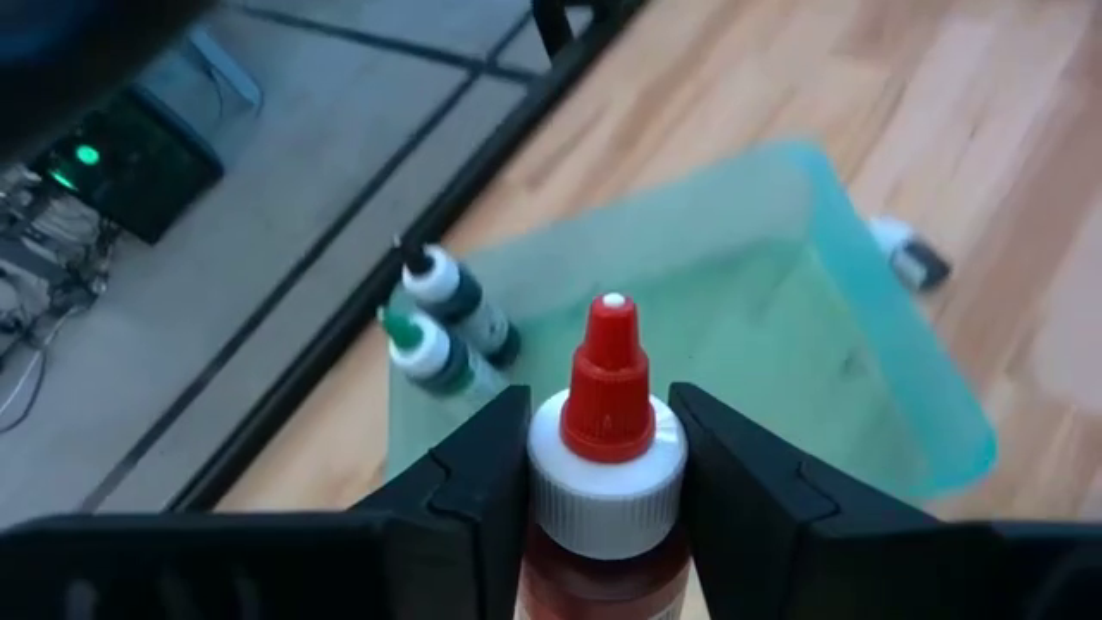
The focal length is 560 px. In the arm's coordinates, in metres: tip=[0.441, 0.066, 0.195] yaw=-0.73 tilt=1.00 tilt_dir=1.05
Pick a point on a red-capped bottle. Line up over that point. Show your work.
Red-capped bottle: pixel (605, 414)
Spot straight below the gripper: (606, 412)
Offset right in the picture ≈ 0.005 m
Offset up in the picture ≈ -0.012 m
Picture right, in the arm's axes = (cos(yaw), sin(yaw)) = (cos(-0.73), sin(-0.73)) = (0.745, -0.667)
Picture up, in the arm's axes = (-sin(yaw), cos(yaw)) = (0.667, 0.745)
Move = offset right × picture right + offset up × picture up = 0.005 × (0.745, -0.667) + (-0.012) × (0.667, 0.745) = (-0.004, -0.012) m
New position = tip + move = (0.441, 0.066) + (-0.004, -0.012) = (0.437, 0.054) m
Distance to move = √((-0.004)² + (-0.012)²) = 0.013 m
Lined up already (within 0.02 m)? 0.013 < 0.02, so yes
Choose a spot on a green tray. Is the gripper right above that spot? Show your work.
Green tray: pixel (756, 328)
Spot straight below the gripper: (606, 412)
Offset right in the picture ≈ 0.049 m
Offset up in the picture ≈ 0.130 m
Picture right, in the arm's axes = (cos(yaw), sin(yaw)) = (cos(-0.73), sin(-0.73)) = (0.745, -0.667)
Picture up, in the arm's axes = (-sin(yaw), cos(yaw)) = (0.667, 0.745)
Move = offset right × picture right + offset up × picture up = 0.049 × (0.745, -0.667) + 0.130 × (0.667, 0.745) = (0.123, 0.064) m
New position = tip + move = (0.441, 0.066) + (0.123, 0.064) = (0.564, 0.130) m
Distance to move = √(0.123² + 0.064²) = 0.139 m
Lined up (within 0.02 m)? 0.139 ≥ 0.02, so no
